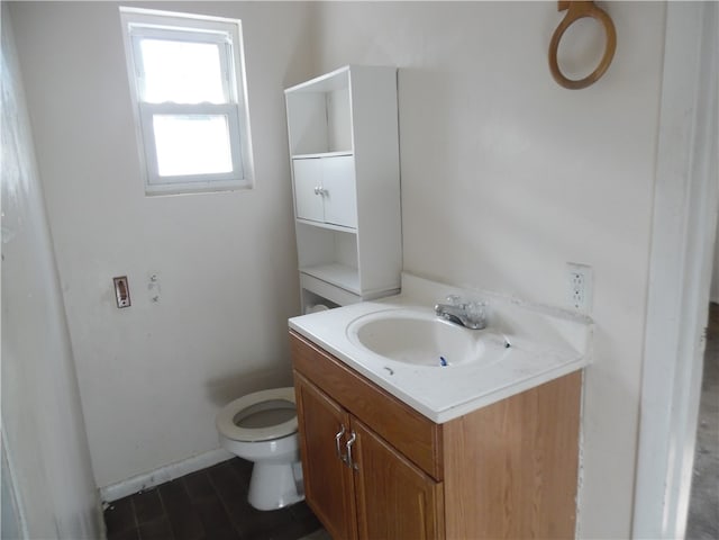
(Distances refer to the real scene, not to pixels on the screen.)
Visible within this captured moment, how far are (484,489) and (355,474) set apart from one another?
0.45 metres

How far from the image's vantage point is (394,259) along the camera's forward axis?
2020 millimetres

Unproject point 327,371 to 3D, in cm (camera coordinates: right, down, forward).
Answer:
(-10, 33, 160)

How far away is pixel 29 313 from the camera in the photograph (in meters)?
1.04

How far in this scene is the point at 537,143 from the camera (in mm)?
1380

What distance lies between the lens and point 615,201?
1.21m

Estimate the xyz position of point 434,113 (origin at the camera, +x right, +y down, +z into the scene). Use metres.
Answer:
(0.26, -0.55, 1.73)

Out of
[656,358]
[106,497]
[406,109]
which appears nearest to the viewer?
[656,358]

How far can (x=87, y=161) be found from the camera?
2006mm

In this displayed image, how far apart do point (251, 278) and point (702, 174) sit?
1872mm

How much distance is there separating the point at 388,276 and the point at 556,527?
1.03 m

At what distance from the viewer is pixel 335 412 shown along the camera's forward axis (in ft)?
5.22

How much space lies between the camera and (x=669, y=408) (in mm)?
1171

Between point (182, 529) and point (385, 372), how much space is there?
4.38ft

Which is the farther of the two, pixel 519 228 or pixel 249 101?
pixel 249 101

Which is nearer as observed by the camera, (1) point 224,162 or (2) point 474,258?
(2) point 474,258

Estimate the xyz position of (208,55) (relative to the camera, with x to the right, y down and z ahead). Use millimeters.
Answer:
(-696, -986, 2285)

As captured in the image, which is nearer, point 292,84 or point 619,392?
point 619,392

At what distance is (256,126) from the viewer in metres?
2.32

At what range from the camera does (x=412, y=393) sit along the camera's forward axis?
3.93ft

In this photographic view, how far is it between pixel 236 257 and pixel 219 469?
3.44 feet

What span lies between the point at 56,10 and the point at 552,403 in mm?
2190

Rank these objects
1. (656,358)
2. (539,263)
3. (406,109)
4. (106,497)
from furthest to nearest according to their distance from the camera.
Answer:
(106,497) → (406,109) → (539,263) → (656,358)
